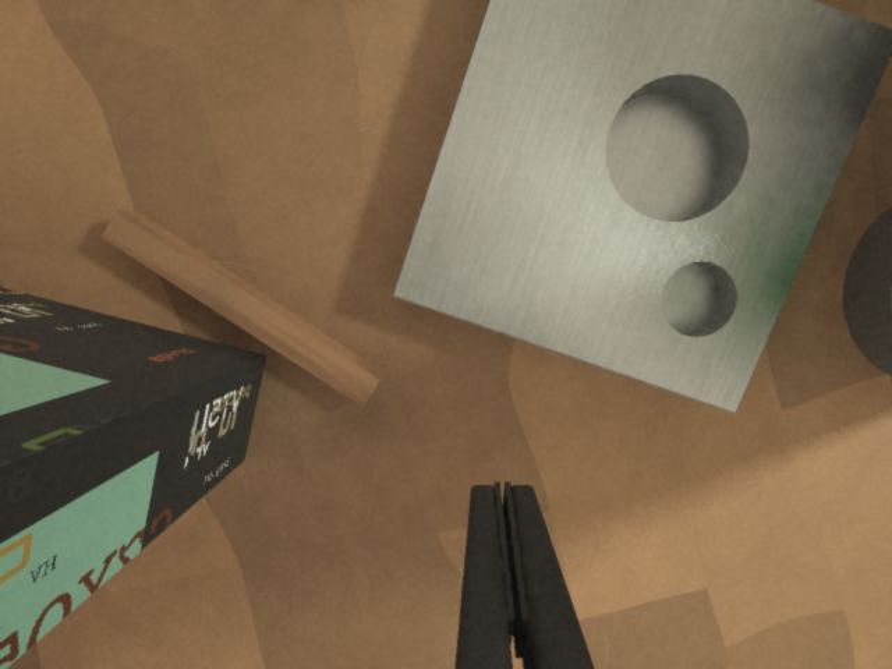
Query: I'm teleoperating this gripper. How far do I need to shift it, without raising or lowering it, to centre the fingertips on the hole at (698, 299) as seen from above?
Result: 65 mm
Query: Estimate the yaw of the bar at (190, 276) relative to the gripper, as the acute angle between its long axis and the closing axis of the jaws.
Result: 34°
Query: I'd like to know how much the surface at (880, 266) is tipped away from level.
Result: 90°
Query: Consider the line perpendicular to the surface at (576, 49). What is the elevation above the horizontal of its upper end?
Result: 90°
